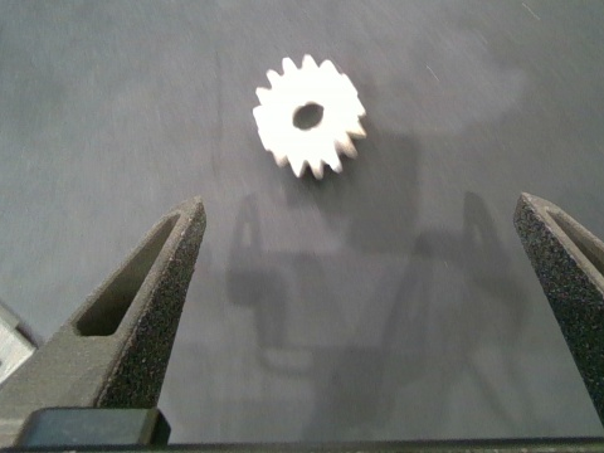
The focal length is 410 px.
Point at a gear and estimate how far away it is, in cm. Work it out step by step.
Pixel: (308, 112)
Endpoints: (258, 131), (359, 100)
Span in pixels = sqrt((359 - 258)^2 + (131 - 100)^2) = 106 px
Physical span ≈ 4.2 cm
Distance from the camera = focal length * physical span / span in pixels = 410 * 4.2 / 106 = 16.2 cm
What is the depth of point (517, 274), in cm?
18.7
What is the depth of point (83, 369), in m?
0.069
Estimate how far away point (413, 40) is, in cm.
17.2
